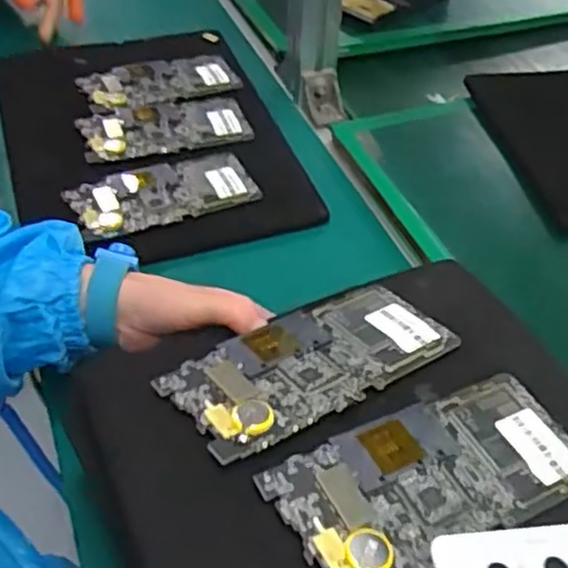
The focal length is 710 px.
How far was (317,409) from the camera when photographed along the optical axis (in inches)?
13.74

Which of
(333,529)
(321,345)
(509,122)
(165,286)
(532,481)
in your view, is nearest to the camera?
(333,529)

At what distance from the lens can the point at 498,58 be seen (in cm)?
83.5

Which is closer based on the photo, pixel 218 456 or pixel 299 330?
pixel 218 456

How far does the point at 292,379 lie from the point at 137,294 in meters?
0.125

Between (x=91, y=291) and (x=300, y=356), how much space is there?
0.149 m

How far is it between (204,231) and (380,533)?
354 mm

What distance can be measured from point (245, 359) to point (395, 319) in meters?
0.092

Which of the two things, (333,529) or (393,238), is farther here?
(393,238)

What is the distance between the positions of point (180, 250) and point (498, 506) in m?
0.354

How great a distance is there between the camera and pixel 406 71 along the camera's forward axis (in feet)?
2.734

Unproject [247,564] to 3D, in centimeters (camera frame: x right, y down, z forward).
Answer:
(-1.5, 11.6, 29.4)

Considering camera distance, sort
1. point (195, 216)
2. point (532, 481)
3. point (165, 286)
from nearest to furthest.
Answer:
point (532, 481) < point (165, 286) < point (195, 216)

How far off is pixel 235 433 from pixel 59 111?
0.487 metres

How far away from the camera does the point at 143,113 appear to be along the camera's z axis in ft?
2.275

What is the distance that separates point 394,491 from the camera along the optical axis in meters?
0.316

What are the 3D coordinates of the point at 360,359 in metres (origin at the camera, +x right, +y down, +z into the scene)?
(0.041, 0.041, 0.380)

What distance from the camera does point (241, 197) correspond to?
2.035 ft

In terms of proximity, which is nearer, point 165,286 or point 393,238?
point 165,286

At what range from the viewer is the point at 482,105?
2.371 feet

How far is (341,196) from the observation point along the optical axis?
0.631 m

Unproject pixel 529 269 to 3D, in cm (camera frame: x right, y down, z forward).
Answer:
(20.8, -1.2, 59.5)

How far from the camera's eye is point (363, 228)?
613 mm
